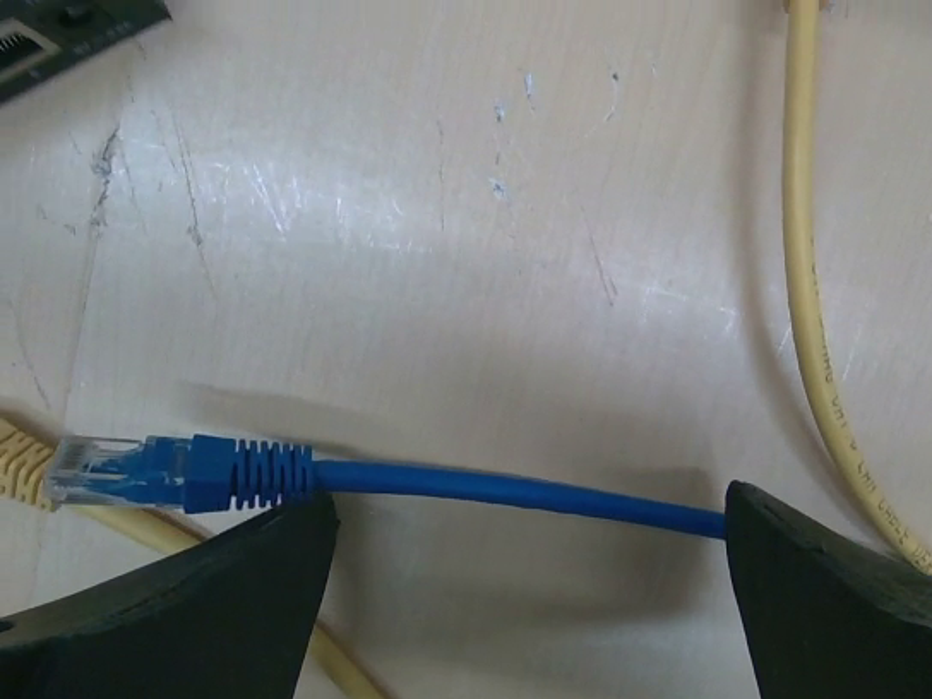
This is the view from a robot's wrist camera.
Which way is the yellow plug located at (24, 454) from the fingertips, left or right, and how far? To line the gripper up with the yellow plug located at (24, 454), it needs to move 103 mm to the left.
